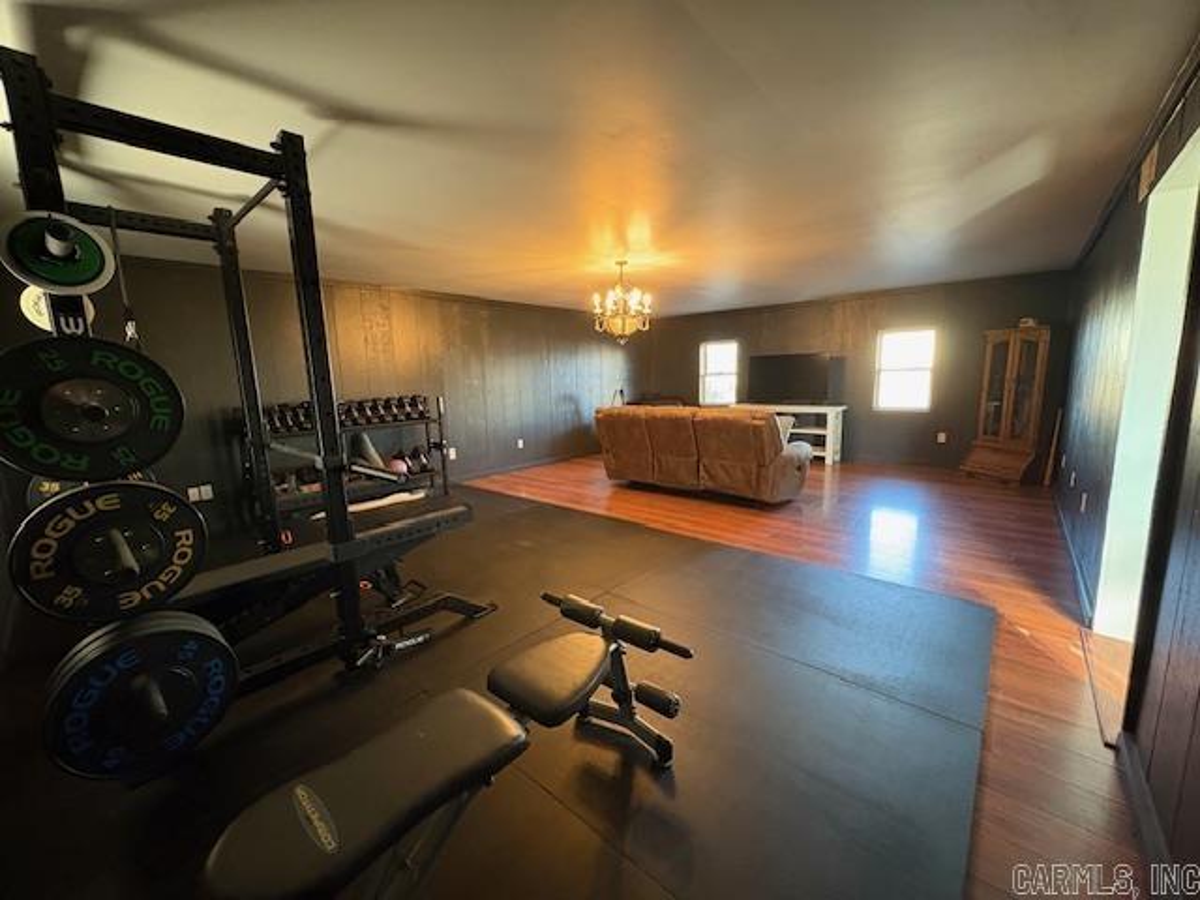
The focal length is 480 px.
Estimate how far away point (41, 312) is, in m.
2.44
